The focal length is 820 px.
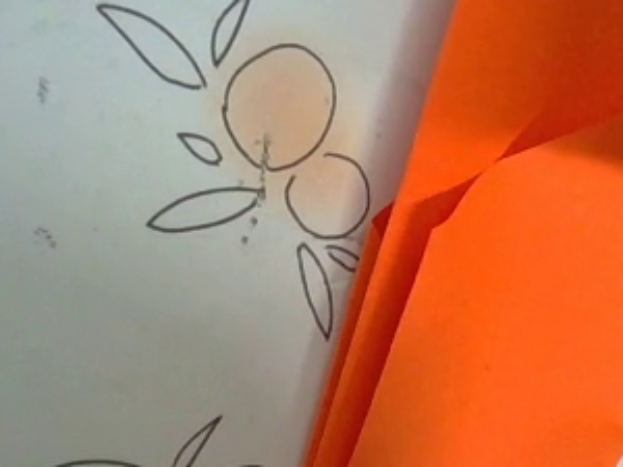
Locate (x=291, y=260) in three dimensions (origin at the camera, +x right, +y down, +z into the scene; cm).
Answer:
(-0.2, 0.3, 8.2)

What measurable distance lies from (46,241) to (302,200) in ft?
0.081

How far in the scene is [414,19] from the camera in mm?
89

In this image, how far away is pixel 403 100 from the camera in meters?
0.089

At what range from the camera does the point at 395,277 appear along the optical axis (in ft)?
0.284

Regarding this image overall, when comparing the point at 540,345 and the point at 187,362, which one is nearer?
the point at 187,362

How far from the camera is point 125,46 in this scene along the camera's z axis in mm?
73

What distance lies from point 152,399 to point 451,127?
0.042 m

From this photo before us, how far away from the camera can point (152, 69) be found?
7.4cm

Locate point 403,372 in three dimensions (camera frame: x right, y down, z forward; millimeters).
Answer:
(10, 15, 88)

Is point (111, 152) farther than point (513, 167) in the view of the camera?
No

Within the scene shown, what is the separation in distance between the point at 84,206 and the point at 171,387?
0.018 m

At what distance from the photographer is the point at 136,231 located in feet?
0.243

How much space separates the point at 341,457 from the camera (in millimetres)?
85

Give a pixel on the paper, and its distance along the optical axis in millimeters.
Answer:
[557,304], 99 millimeters

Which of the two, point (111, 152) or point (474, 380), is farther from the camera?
point (474, 380)

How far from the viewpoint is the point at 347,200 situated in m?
0.085

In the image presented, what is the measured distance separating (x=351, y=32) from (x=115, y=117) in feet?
0.085
